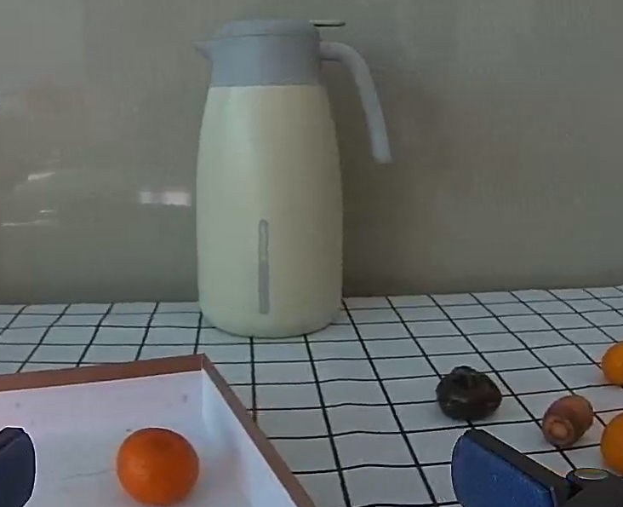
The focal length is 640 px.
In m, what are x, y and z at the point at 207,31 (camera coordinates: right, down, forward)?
(-0.103, -0.227, 0.619)

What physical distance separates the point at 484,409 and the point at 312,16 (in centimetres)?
42.6

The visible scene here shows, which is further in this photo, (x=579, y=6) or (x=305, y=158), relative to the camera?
(x=579, y=6)

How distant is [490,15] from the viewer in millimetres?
642

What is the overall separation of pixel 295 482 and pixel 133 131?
1.523ft

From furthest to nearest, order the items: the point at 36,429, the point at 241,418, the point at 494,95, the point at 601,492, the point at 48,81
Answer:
the point at 494,95 > the point at 48,81 > the point at 36,429 > the point at 241,418 > the point at 601,492

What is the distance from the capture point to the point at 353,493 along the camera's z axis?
1.070ft

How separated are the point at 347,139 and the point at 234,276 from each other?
0.21 m

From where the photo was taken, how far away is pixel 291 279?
53.5 centimetres

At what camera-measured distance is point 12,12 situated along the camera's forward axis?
592 millimetres

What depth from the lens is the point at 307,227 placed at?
0.54 metres

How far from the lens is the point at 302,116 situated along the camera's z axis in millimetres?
522

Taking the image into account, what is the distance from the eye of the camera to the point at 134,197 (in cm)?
64.7

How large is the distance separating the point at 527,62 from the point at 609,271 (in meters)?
0.27

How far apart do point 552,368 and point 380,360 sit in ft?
0.47

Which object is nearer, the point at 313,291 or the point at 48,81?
the point at 313,291

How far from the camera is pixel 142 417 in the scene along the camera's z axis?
380mm

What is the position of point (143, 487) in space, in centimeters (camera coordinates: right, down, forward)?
(-8.2, 11.6, 29.3)

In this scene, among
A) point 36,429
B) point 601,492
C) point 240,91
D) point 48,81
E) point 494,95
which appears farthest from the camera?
point 494,95

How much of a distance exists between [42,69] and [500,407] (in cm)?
54.4

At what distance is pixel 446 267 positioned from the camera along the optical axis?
694 millimetres

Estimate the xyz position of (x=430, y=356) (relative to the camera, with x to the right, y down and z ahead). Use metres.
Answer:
(0.098, 0.084, 0.513)

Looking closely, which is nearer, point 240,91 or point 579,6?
point 240,91
